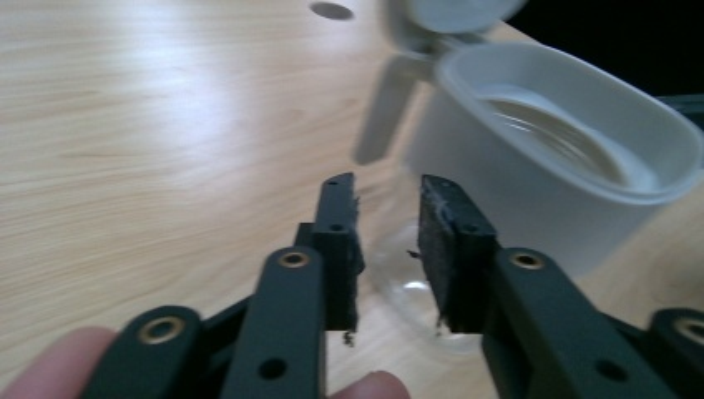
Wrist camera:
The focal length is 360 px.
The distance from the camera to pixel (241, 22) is 33.9 cm.
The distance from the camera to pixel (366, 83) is 30.4 cm.
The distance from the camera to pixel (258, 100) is 25.7 cm.
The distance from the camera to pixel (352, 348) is 14.9 cm.
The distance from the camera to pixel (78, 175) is 18.2 cm.
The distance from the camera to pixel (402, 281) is 17.4 cm.
